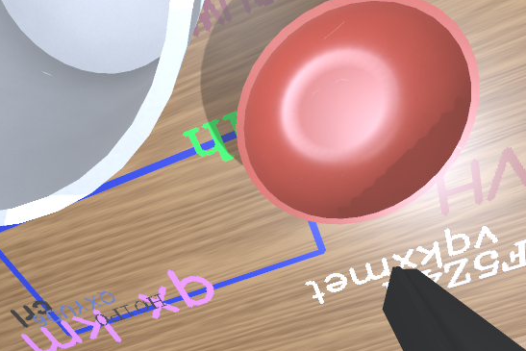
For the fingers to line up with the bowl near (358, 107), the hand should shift 6.9 cm to the right.
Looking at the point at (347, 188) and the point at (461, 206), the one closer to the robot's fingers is the point at (347, 188).
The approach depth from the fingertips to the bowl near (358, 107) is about 10.0 cm.
